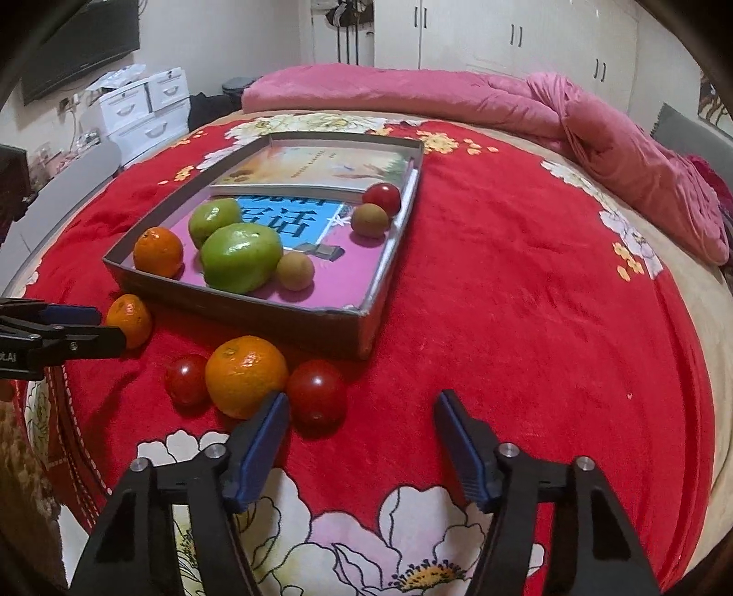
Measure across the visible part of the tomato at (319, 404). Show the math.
Real size ≈ 3.4 cm
Opposite edges: (308, 360), (327, 432)
Size in pixels = sqrt((327 - 308)^2 + (432 - 360)^2) = 74 px
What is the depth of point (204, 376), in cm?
12.0
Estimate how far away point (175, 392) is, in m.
0.118
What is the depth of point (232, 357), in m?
0.119
